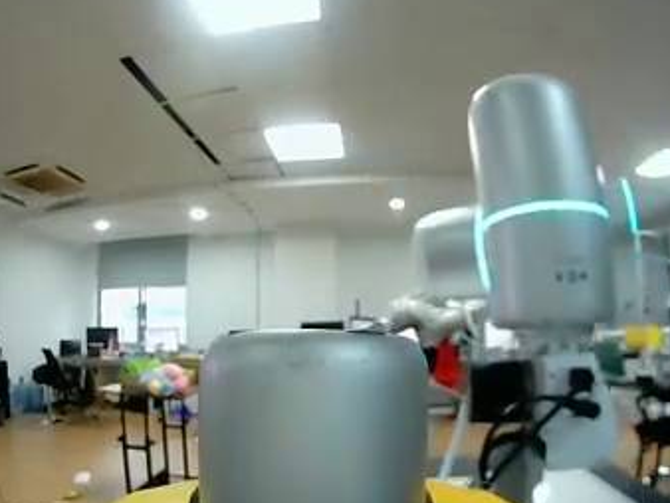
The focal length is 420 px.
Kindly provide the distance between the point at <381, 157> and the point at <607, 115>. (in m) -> 2.054 m
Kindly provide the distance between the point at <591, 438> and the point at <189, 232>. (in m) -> 5.421 m
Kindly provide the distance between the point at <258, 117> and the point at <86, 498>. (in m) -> 2.918 m
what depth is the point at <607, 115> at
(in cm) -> 270.6 cm
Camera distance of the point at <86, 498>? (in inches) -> 76.0 in
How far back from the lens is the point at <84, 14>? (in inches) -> 65.4 in
